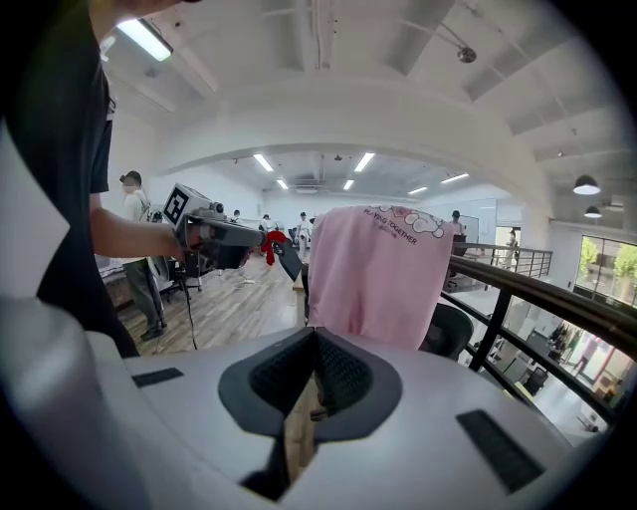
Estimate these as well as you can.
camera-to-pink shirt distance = 20.0 centimetres
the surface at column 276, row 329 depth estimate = 163.1 centimetres
